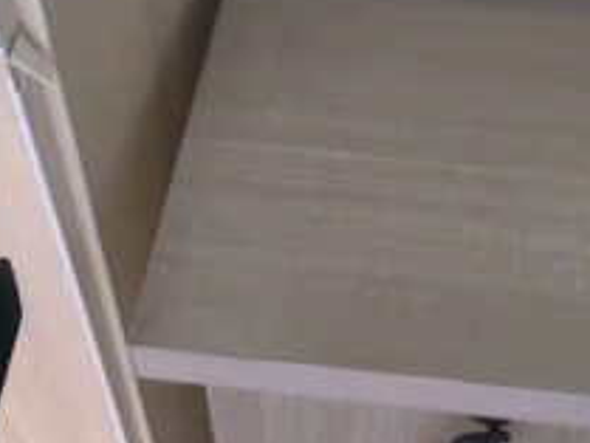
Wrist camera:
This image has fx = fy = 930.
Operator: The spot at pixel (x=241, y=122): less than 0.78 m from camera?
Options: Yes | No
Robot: Yes
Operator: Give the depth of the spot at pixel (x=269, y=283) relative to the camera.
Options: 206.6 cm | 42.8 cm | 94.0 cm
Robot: 42.8 cm
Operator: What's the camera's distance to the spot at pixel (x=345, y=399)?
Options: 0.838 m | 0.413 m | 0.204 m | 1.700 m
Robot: 0.413 m
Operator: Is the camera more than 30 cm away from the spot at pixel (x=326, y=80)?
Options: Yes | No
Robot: Yes
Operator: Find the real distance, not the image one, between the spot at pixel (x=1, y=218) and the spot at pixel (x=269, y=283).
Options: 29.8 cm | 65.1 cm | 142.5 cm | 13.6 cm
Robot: 13.6 cm
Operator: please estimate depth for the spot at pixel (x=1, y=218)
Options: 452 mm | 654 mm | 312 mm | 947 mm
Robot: 452 mm
